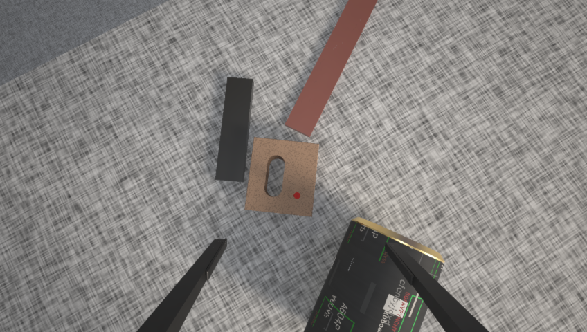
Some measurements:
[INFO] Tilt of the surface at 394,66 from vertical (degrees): 90
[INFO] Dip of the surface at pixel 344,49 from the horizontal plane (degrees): 0
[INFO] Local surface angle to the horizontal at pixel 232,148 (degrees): 0
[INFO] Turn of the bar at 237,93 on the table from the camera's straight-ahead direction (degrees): 2
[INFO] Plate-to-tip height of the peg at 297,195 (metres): 0.04
